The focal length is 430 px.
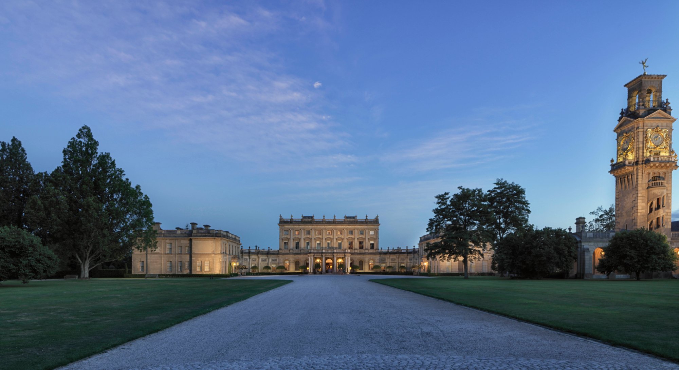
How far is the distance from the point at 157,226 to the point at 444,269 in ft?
170

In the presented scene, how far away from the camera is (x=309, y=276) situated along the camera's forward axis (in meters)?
66.2

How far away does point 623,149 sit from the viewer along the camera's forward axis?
59625 mm

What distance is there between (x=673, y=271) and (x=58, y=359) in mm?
65022

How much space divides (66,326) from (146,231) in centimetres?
4165

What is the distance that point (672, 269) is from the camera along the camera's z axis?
4522cm

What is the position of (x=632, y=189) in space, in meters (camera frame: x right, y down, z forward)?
(39.65, 0.64, 57.50)

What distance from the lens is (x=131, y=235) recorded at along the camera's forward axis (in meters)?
48.2

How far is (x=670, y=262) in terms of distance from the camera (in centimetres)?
4444

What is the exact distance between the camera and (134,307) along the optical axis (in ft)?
54.5

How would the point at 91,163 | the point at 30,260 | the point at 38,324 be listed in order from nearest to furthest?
the point at 38,324 < the point at 30,260 < the point at 91,163

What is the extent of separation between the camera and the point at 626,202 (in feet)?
192

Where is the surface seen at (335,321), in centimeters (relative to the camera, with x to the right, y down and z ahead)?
(-13, 418, 1298)

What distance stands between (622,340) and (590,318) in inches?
145

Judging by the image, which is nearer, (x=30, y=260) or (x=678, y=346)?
(x=678, y=346)

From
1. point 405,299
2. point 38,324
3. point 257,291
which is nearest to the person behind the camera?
point 38,324

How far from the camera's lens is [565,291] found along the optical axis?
954 inches

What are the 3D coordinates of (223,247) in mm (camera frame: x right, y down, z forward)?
(-21033, 11271, 77125)

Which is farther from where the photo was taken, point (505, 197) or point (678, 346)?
point (505, 197)

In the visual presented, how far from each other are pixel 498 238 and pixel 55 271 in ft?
169

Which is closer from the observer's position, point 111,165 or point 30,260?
point 30,260

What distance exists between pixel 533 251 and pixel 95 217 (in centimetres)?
4603

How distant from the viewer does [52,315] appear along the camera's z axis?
544 inches
